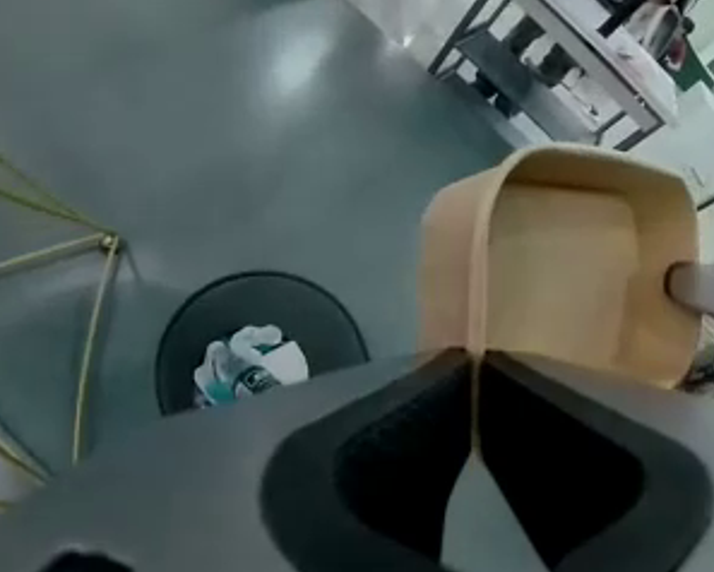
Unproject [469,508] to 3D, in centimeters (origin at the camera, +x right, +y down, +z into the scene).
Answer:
(20.1, 47.3, 71.8)

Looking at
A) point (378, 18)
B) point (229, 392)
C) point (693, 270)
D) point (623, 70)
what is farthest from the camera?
point (378, 18)

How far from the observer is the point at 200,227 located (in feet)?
2.32

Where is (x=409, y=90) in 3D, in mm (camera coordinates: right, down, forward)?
(135, -583, 982)

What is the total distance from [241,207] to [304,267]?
0.564ft

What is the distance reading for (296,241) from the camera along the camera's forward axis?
756 mm

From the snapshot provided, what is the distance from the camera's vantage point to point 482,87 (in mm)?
1437

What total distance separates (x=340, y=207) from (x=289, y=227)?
0.396ft

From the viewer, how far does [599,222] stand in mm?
181

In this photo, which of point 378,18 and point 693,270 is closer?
point 693,270

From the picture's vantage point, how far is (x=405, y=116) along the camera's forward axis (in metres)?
0.94

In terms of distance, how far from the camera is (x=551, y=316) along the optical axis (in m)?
0.19

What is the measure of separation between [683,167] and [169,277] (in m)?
4.05

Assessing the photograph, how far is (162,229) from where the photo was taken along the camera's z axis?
683 millimetres

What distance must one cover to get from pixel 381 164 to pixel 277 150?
0.25 m

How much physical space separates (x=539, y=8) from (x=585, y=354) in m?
0.97

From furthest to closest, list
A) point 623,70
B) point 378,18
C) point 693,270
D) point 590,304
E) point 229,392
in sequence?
point 378,18 → point 623,70 → point 229,392 → point 590,304 → point 693,270

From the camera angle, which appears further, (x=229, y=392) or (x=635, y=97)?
(x=635, y=97)

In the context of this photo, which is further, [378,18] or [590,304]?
[378,18]

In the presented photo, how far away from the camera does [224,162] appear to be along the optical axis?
75.1 cm

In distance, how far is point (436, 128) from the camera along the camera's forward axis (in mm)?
971

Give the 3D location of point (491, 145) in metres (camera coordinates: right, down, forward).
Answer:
(0.414, -0.439, 1.031)

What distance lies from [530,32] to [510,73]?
31.6cm
